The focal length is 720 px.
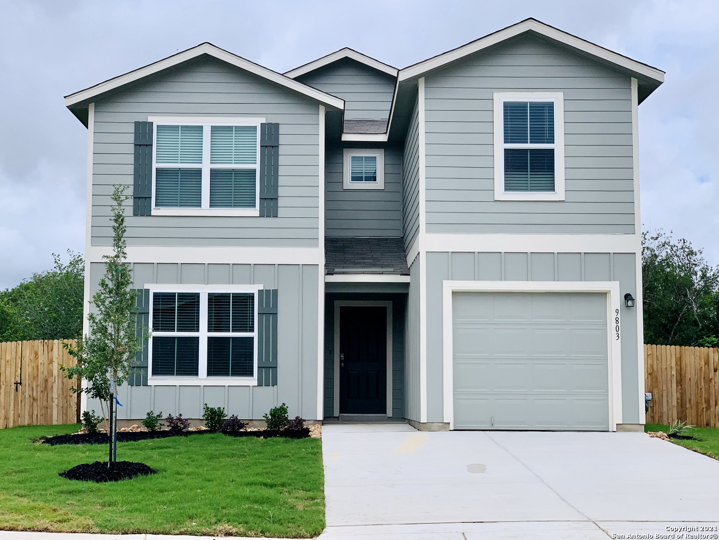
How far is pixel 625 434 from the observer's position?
10.3 meters

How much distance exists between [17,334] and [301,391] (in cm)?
1908

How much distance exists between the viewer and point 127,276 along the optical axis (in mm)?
7977

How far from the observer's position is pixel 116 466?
300 inches

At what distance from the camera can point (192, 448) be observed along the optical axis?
9258mm

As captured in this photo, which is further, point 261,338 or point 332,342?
point 332,342

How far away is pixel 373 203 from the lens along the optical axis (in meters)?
13.7

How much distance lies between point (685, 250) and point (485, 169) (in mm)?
14562

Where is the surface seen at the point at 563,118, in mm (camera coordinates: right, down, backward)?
(3090, -2283, -10898)

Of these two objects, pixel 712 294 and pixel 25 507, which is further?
pixel 712 294

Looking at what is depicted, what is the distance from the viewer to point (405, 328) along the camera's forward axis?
1262cm

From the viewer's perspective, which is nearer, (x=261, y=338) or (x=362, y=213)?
(x=261, y=338)

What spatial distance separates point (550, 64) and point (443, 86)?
1.69 meters

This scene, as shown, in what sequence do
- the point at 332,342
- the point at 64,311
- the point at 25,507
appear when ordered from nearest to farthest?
1. the point at 25,507
2. the point at 332,342
3. the point at 64,311

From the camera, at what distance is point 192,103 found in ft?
38.1

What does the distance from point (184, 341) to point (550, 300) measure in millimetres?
5615

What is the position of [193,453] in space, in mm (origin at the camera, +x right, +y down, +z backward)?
(-2051, 2266, -8906)

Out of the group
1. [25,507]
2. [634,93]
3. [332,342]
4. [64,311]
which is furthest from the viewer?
[64,311]

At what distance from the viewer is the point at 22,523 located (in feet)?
18.6

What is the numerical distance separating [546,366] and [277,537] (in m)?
6.15

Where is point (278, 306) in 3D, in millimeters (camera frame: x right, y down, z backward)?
(-1271, 567, -11297)

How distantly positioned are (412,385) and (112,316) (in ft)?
17.6

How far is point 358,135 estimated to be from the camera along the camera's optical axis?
44.1 ft
